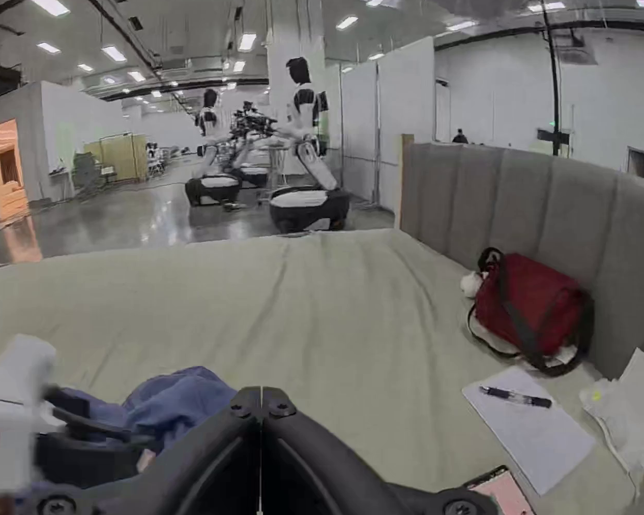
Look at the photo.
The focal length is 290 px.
Q: Could you check which is nearer to the camera, point (355, 351) or point (397, 92)?
A: Point (355, 351)
Q: How far is point (230, 379) from me, looking through this camera?
A: Approx. 41 centimeters
Q: Report the depth value at point (487, 204).
A: Approx. 72 centimeters
Q: Is it the case that point (187, 192) is closer to the camera than point (9, 188)? Yes or no?
A: Yes
Q: Work out how far point (51, 262) is from the camera's viewpoint.
A: Approx. 77 centimeters
